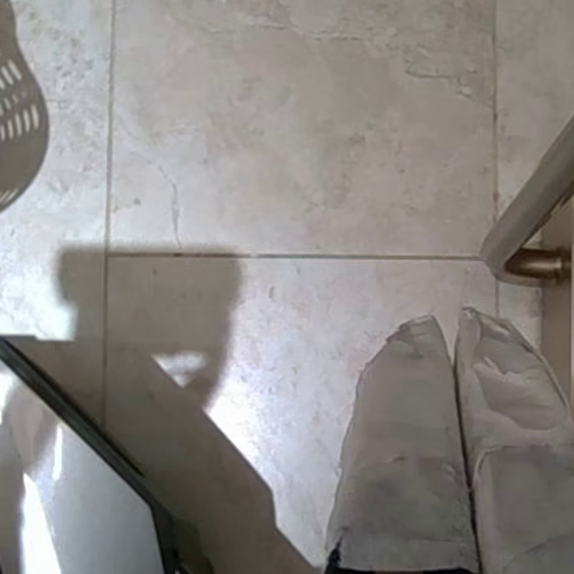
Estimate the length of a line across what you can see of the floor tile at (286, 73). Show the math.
True span ≈ 32.2 cm
Endpoints: (115, 73), (491, 73)
Span in the image = 491 − 115 = 376 px
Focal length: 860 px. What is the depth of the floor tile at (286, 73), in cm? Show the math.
Distance = focal length × true span ÷ span in the image = 860 × 32.2 ÷ 376 = 73.6 cm
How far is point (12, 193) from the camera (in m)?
0.72
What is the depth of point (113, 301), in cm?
72.0
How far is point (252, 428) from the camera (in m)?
0.72
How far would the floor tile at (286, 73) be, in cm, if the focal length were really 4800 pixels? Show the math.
Distance = focal length × true span ÷ span in the image = 4800 × 32.2 ÷ 376 = 411.1 cm
